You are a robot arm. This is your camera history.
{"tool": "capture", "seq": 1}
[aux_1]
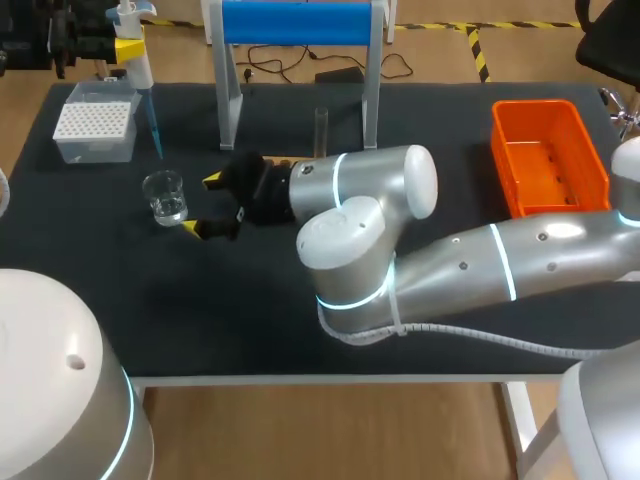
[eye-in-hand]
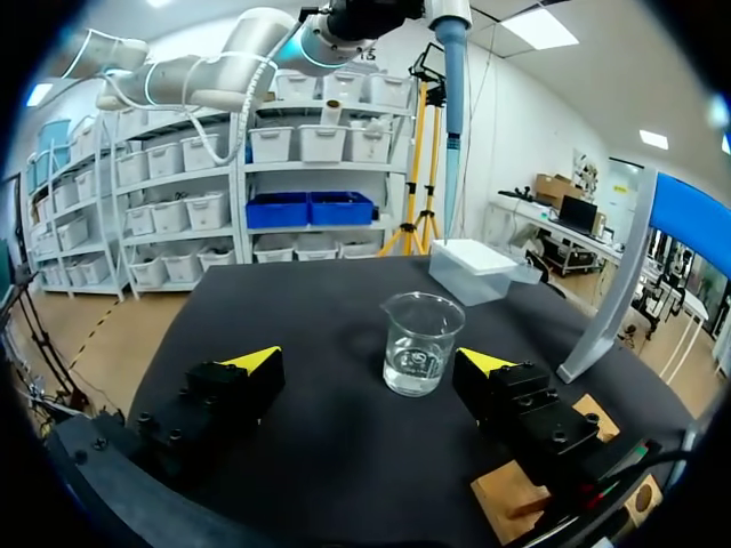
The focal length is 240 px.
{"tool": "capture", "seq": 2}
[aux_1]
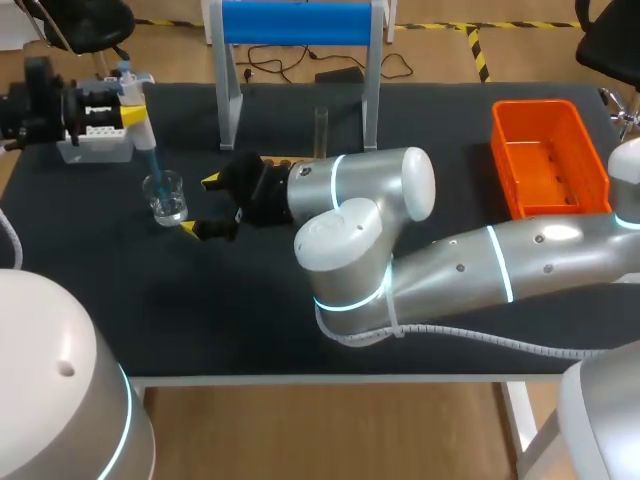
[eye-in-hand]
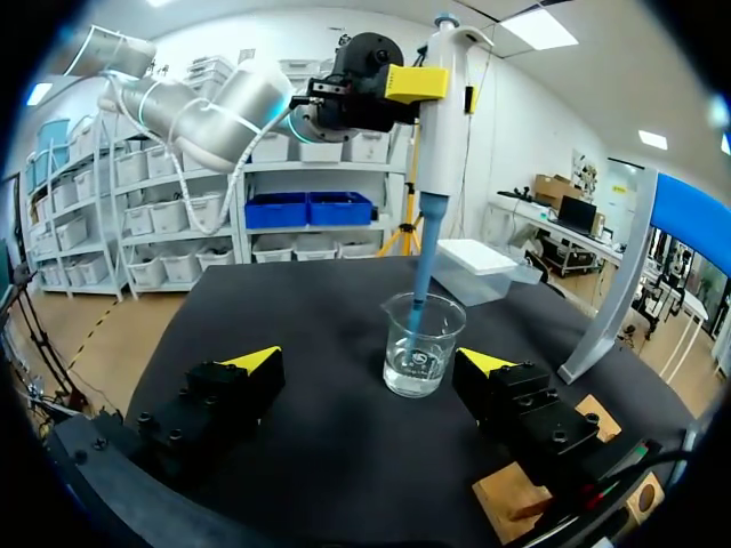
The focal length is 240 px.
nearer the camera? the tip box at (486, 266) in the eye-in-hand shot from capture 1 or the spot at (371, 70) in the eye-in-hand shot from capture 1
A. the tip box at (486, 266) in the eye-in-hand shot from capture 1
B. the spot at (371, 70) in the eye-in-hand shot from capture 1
A
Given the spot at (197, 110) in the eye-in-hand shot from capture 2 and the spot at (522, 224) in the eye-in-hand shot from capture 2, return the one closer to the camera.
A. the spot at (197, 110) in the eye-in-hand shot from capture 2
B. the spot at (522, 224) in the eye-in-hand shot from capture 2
A
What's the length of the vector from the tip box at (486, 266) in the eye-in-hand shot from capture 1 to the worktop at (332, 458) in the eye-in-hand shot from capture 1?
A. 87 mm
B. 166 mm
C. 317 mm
C
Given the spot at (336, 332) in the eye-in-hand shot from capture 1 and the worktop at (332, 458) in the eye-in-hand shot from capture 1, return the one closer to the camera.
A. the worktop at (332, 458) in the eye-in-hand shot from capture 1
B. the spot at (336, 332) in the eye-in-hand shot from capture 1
A
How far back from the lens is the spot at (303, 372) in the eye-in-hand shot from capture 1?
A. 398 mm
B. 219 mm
B
